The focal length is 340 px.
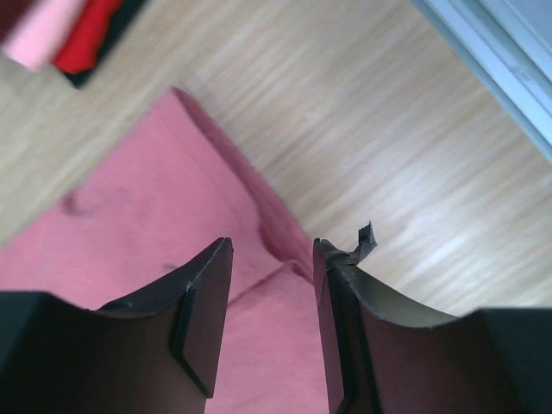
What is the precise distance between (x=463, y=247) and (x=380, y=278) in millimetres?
51

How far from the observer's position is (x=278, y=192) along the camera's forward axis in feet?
0.70

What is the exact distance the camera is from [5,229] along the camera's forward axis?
0.25 m

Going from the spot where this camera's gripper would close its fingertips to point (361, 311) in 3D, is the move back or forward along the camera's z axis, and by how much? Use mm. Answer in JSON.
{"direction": "back", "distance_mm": 76}

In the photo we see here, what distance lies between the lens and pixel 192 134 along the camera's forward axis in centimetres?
22.1

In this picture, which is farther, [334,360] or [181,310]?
[334,360]

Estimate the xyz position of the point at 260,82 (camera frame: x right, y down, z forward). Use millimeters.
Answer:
(-11, -78, 211)

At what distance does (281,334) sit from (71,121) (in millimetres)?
208

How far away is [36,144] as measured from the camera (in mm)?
244

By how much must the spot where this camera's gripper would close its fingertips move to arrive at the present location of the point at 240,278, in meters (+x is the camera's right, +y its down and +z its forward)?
(-0.022, 0.029, 0.074)

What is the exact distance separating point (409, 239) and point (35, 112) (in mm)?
272

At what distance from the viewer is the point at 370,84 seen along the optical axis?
0.20 metres

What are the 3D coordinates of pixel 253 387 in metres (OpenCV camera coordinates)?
(-0.016, 0.123, 0.228)

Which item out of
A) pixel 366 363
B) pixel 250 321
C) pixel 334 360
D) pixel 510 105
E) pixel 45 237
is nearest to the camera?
pixel 366 363

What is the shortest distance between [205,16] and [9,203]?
20.1 centimetres

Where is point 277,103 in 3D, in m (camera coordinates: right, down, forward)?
(0.000, -0.064, 0.210)

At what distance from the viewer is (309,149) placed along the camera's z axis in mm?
209

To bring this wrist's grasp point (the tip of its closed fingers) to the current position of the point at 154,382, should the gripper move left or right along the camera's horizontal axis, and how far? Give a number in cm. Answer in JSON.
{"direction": "left", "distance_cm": 2.1}

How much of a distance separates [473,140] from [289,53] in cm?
12.0

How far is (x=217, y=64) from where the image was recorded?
215 mm

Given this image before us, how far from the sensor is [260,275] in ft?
0.72

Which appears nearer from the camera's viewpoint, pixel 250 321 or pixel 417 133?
pixel 417 133

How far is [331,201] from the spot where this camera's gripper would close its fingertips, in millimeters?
73

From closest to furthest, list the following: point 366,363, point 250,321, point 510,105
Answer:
point 366,363, point 510,105, point 250,321

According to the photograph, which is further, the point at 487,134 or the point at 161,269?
the point at 161,269

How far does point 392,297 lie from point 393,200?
0.13 m

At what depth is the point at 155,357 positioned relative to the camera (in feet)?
0.20
